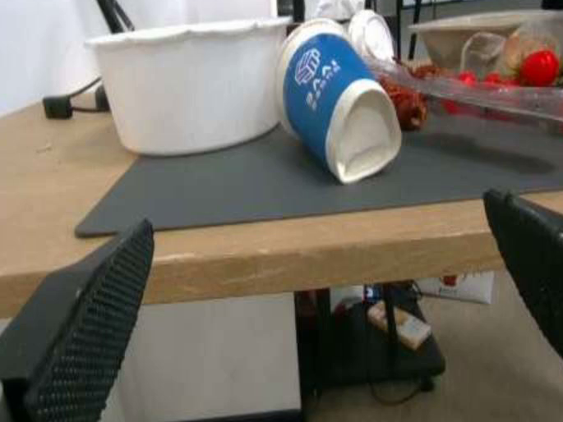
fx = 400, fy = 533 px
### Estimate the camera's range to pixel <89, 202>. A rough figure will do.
31 cm from the camera.

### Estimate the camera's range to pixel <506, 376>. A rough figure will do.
117 cm from the camera.

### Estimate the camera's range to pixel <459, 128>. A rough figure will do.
38 cm from the camera.

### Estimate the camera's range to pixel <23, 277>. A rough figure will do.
23 cm from the camera.

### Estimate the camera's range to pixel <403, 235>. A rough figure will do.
23 cm from the camera.

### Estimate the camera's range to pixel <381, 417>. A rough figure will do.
109 cm from the camera.

